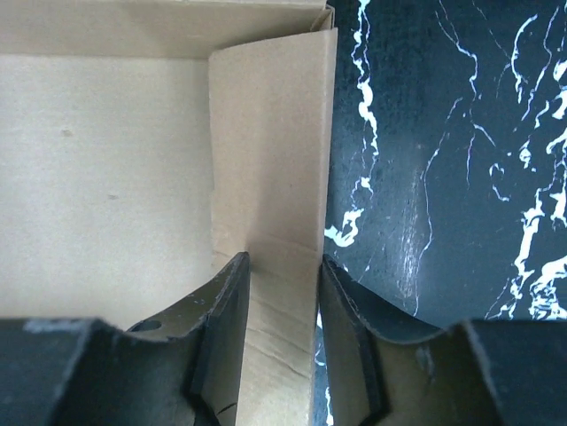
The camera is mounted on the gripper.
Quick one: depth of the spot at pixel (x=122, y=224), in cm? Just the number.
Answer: 17.7
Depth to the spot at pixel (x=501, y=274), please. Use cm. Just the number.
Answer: 20.4
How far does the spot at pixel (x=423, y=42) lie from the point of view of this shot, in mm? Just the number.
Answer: 169
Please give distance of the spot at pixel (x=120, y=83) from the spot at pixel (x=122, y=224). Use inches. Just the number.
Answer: 2.7
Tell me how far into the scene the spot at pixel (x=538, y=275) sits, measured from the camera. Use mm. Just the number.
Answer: 205
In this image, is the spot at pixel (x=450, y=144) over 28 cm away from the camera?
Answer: nope
